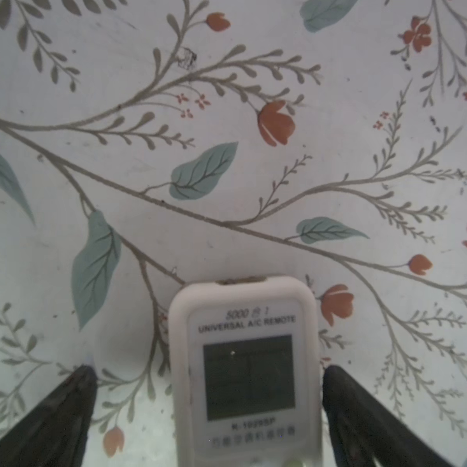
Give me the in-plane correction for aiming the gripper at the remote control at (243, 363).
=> About 0.012 m right and 0.013 m up.
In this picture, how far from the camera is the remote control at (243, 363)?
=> The remote control at (243, 363) sits about 0.086 m away.
